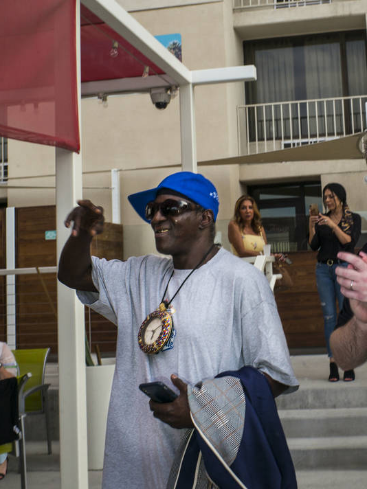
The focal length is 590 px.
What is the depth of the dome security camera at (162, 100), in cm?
428.5
